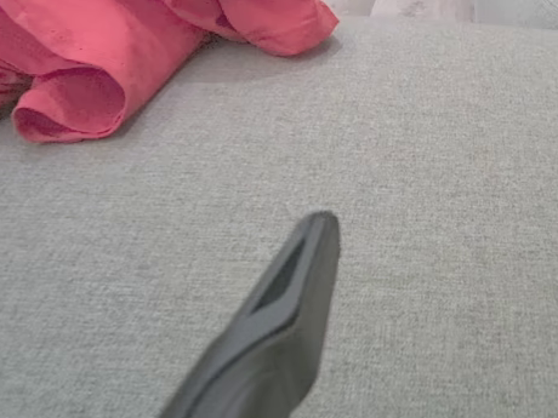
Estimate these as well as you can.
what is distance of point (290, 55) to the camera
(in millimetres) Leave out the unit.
370
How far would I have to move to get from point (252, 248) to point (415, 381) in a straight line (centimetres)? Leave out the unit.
8.3
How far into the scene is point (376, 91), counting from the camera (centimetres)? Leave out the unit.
32.9
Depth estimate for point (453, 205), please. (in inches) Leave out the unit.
9.6
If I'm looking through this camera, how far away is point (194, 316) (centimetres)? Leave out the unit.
21.9
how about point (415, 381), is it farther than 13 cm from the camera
yep
